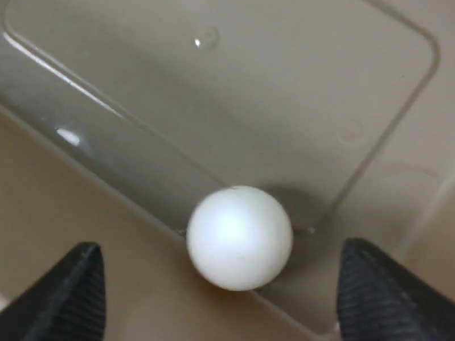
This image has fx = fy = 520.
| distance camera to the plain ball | 7.7 inches. |
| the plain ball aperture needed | 1.6 inches. |
